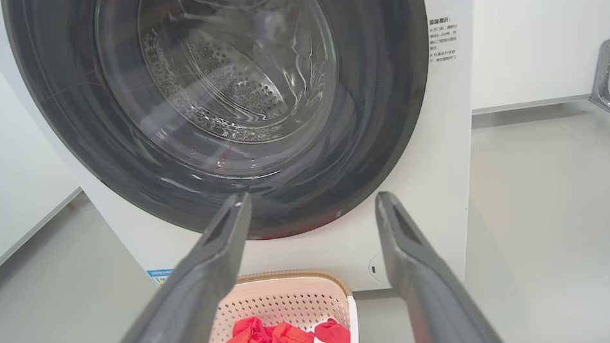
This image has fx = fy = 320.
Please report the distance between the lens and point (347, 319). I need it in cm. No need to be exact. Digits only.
46
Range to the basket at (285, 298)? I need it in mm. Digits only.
518
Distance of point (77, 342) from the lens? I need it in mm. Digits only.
747
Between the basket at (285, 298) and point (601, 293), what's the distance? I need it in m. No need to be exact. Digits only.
0.53
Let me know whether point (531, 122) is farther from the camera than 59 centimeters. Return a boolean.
True
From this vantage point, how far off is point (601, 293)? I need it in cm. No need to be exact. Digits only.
48
